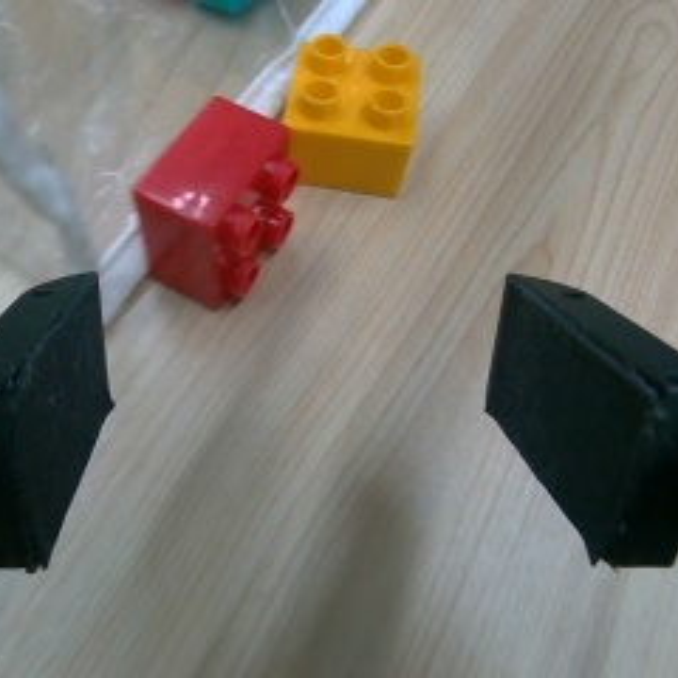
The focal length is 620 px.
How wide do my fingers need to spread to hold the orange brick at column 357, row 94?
3.1 cm
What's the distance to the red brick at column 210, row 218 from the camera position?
11.8 cm
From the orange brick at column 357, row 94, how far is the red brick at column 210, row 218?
6.0 cm
